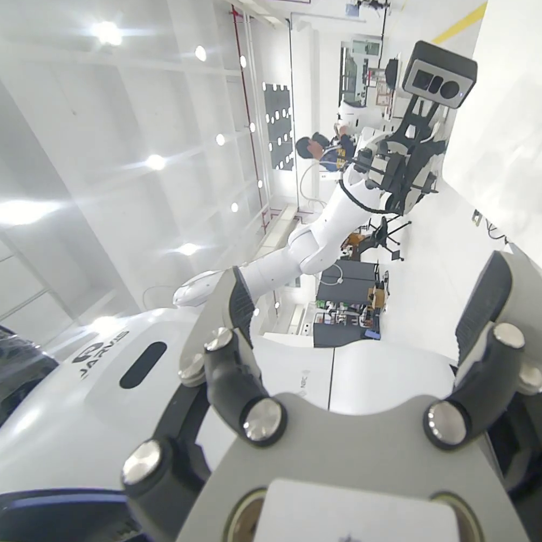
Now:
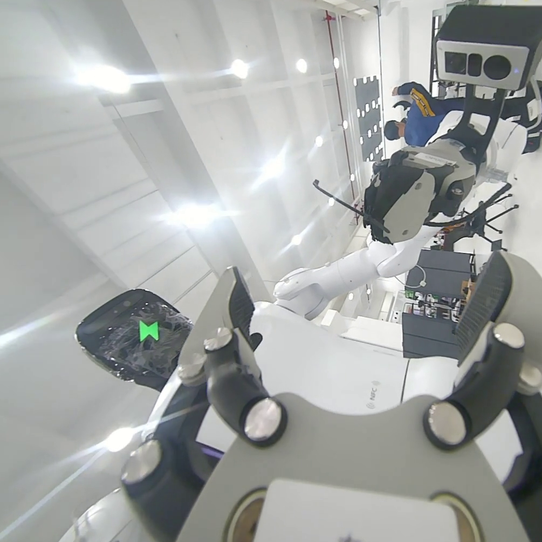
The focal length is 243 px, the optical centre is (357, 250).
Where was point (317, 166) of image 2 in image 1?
[218, 167]
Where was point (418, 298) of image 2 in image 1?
[329, 307]
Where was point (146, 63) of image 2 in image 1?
out of view
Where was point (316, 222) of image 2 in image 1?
[215, 229]
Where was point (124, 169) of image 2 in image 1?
out of view
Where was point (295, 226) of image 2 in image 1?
[186, 233]
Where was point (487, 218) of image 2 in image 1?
[388, 231]
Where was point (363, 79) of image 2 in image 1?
[273, 86]
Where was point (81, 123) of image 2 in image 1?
out of view
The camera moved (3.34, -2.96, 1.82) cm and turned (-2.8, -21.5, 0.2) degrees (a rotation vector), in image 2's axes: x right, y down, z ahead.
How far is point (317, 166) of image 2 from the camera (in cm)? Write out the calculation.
Same point in image 1: (218, 167)
Lens distortion: small
Corrected for the turn = (218, 167) rotated by (2.8, 21.5, -0.2) degrees = (320, 165)
Parallax in x = 320 - 317 = 3 px, too small to triangulate
Depth ≈ 586.0 cm
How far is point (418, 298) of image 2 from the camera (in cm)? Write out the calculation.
Same point in image 1: (329, 307)
Lens distortion: small
Corrected for the turn = (329, 307) rotated by (2.8, 21.5, -0.2) degrees = (422, 296)
Parallax in x = 422 - 418 = 4 px, too small to triangulate
Depth ≈ 443.2 cm
